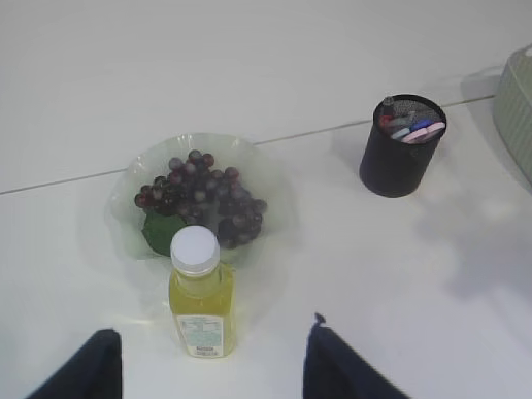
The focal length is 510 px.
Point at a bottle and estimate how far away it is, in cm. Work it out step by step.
Position in the image: (201, 289)
Opposite edges: (169, 292), (233, 291)
Size in the image = √((233 - 169)² + (292 - 291)²) = 64 px
True size ≈ 5.9 cm
Depth = focal length · true size / size in the image = 510 · 5.9 / 64 = 47.0 cm
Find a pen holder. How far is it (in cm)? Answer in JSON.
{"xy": [394, 165], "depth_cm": 61.3}
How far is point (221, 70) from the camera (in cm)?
81.9
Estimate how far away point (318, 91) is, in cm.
77.7
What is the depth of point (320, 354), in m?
0.104
